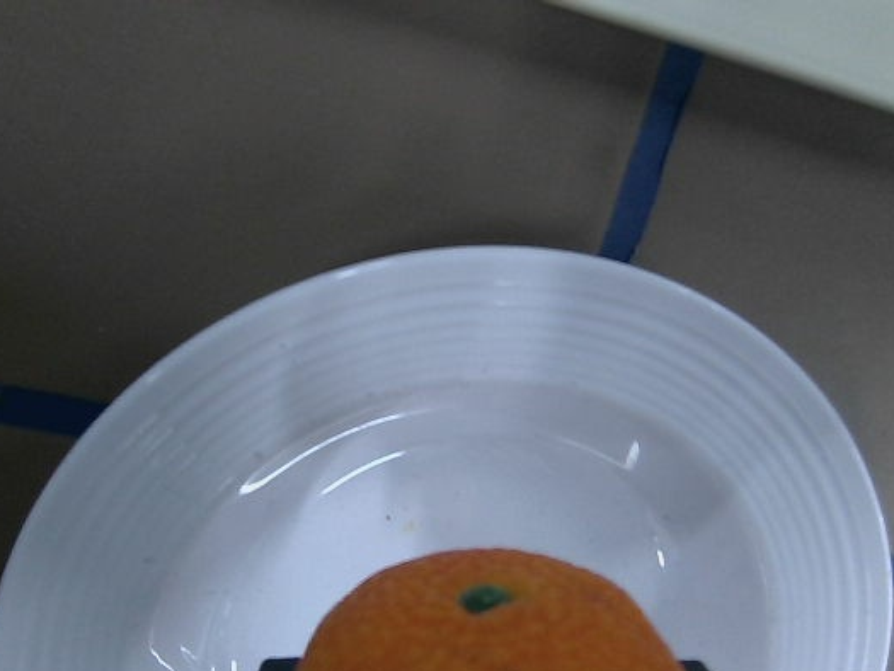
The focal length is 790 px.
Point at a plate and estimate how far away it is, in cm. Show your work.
Location: (550, 401)
Endpoints: (14, 549), (873, 487)
Size in the image = √((873 − 14)² + (549 − 487)²) = 861 px
Real size ≈ 20.1 cm
Depth = focal length × real size ÷ size in the image = 790 × 20.1 ÷ 861 = 18.4 cm
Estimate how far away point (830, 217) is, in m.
0.210
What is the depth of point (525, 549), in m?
0.214
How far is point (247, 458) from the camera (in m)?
0.177
